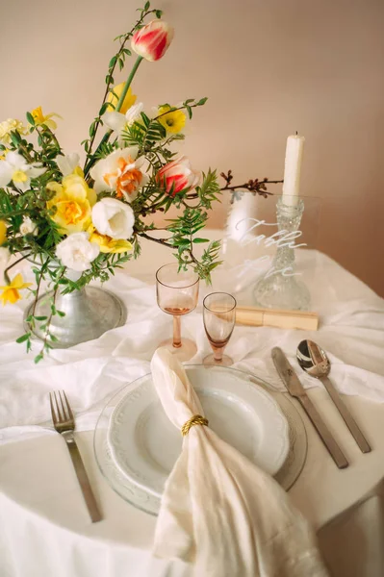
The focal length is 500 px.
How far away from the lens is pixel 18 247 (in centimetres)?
85

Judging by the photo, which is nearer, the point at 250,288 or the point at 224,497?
the point at 224,497

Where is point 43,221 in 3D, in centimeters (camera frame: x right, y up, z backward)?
(-25, 11, -84)

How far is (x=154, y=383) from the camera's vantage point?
2.98 feet

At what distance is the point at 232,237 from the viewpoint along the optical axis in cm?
129

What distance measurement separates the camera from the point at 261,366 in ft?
3.41

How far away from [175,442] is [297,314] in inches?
19.0

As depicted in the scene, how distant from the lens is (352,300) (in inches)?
49.0

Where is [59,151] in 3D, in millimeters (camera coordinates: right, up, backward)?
(-244, 252, -914)

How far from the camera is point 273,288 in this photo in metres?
1.30

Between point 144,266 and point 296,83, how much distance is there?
2.71 ft

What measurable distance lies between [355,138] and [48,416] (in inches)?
57.8

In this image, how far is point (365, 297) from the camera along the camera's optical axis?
4.22 feet

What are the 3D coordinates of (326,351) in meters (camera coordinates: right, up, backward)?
(0.29, -0.14, -1.09)

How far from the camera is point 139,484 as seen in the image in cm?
73

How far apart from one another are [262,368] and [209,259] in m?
0.27

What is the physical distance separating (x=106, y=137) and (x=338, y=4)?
1.08 meters

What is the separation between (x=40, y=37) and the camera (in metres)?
1.49

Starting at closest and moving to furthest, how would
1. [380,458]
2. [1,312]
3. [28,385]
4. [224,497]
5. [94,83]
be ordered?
[224,497] → [380,458] → [28,385] → [1,312] → [94,83]

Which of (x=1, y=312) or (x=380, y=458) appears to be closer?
(x=380, y=458)

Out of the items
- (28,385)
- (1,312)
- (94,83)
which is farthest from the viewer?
(94,83)

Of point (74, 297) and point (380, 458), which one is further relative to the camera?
point (74, 297)

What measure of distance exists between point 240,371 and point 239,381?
0.16 ft
